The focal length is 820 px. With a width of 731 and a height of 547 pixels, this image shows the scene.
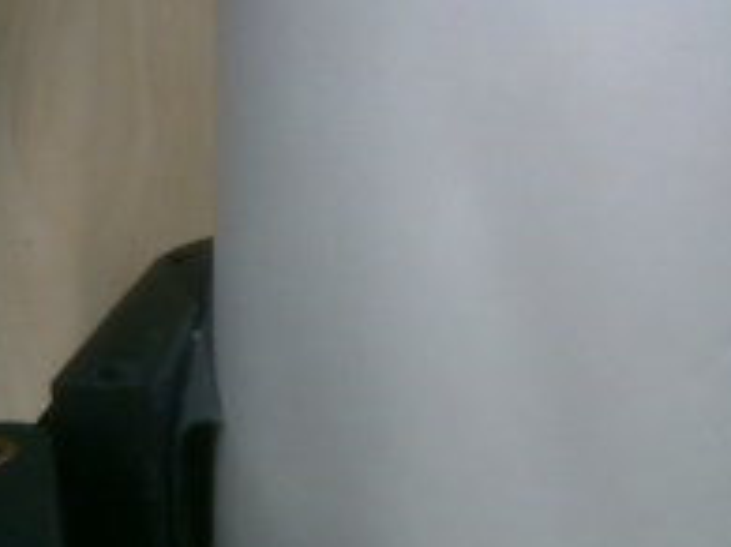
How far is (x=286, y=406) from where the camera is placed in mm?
64

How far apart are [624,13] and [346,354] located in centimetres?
3.3

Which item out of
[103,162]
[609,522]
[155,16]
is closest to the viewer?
[609,522]

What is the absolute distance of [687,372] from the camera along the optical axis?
0.060 meters

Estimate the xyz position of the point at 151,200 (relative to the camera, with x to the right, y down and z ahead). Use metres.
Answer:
(-0.044, -0.015, 0.170)

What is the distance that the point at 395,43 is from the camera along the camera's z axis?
0.203ft

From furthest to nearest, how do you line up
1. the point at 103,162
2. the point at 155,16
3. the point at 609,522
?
the point at 155,16
the point at 103,162
the point at 609,522

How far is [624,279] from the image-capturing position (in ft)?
0.194

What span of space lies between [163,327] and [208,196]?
0.333ft

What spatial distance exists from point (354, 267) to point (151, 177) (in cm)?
12.1

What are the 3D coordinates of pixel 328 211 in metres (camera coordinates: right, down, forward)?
(-0.003, -0.005, 0.063)

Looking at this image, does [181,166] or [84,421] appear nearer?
[84,421]

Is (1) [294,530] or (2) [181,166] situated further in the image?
(2) [181,166]

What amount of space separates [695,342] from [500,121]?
0.072ft

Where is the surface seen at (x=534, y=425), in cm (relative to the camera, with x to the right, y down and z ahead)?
(1.2, 1.1, 5.9)

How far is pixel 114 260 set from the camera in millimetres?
161

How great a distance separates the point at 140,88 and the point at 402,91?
14.0 cm

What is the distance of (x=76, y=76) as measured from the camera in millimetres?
188

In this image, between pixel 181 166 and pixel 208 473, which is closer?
pixel 208 473

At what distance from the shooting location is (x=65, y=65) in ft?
0.621

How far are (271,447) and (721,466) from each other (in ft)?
0.112

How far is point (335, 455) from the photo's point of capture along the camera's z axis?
0.203 feet

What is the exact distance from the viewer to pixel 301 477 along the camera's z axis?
2.49 inches
